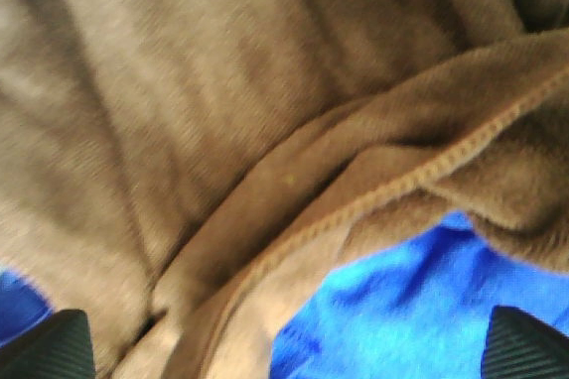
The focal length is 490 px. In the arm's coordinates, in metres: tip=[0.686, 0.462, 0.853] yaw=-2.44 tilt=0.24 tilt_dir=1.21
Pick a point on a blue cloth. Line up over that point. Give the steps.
Blue cloth: pixel (394, 324)
Going straight down, the gripper lands at: (303, 289)
Error right in the image ≈ 0.028 m
Error up in the image ≈ -0.022 m
Image right, in the arm's axes = (cos(yaw), sin(yaw)) = (cos(-2.44), sin(-2.44)) = (-0.764, -0.645)
Image up, in the arm's axes = (-sin(yaw), cos(yaw)) = (0.645, -0.764)
Move = error right · image right + error up · image up = 0.028 · (-0.764, -0.645) + (-0.022) · (0.645, -0.764) = (-0.036, -0.001) m
New position = tip + move = (0.686, 0.462) + (-0.036, -0.001) = (0.650, 0.461) m
Length of the move = √((-0.036)² + (-0.001)²) = 0.036 m
Lined up before the move (within 0.02 m)? 0.036 ≥ 0.02, so no
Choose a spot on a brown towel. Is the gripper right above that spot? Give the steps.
Brown towel: pixel (185, 157)
Going straight down, the gripper lands at: (303, 289)
Error right in the image ≈ -0.040 m
Error up in the image ≈ 0.030 m
Image right, in the arm's axes = (cos(yaw), sin(yaw)) = (cos(-2.44), sin(-2.44)) = (-0.764, -0.645)
Image up, in the arm's axes = (-sin(yaw), cos(yaw)) = (0.645, -0.764)
Move = error right · image right + error up · image up = -0.040 · (-0.764, -0.645) + 0.030 · (0.645, -0.764) = (0.050, 0.003) m
New position = tip + move = (0.686, 0.462) + (0.050, 0.003) = (0.736, 0.465) m
Length of the move = √(0.050² + 0.003²) = 0.050 m
Lined up (within 0.02 m)? 0.050 ≥ 0.02, so no
